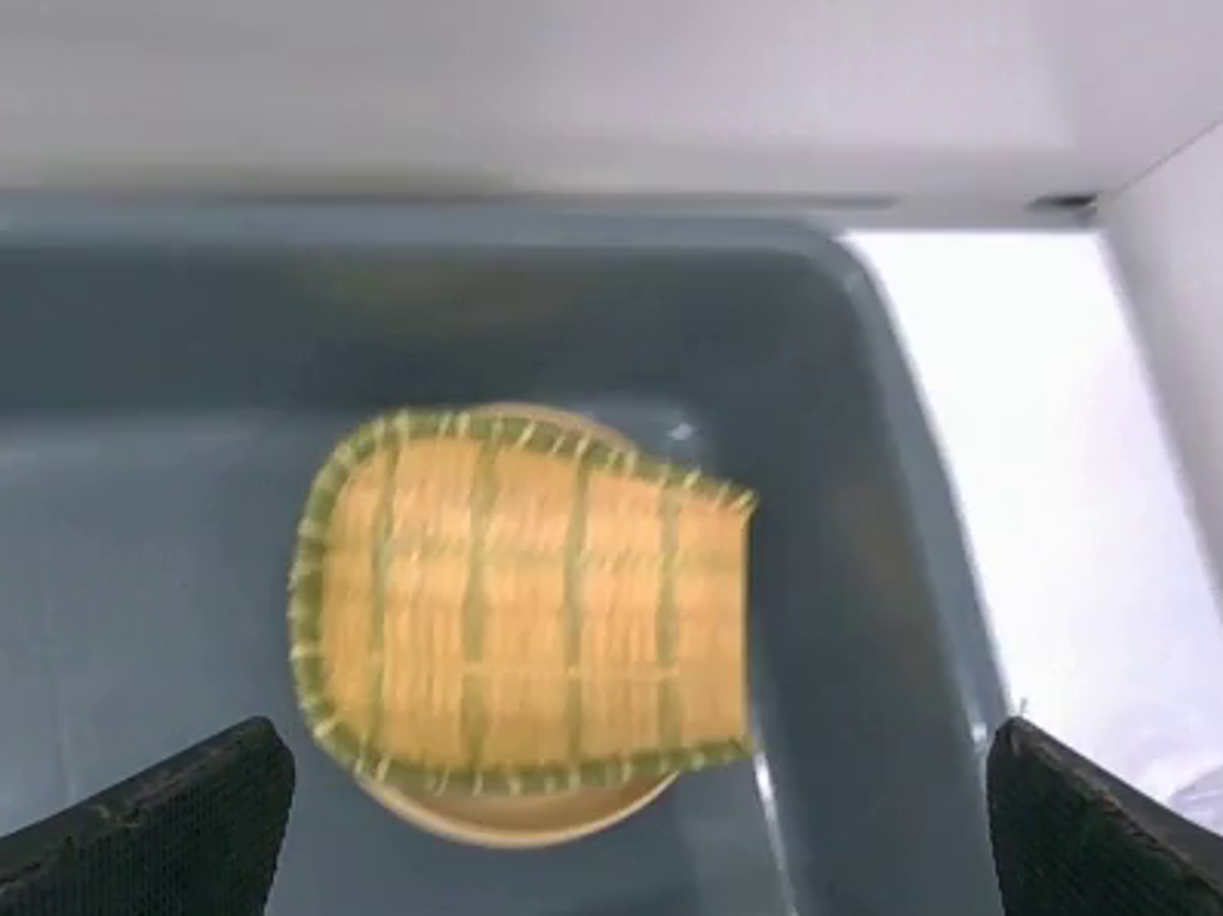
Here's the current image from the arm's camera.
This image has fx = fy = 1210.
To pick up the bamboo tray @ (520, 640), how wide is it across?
20.8 cm
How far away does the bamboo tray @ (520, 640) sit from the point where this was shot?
55.6 cm
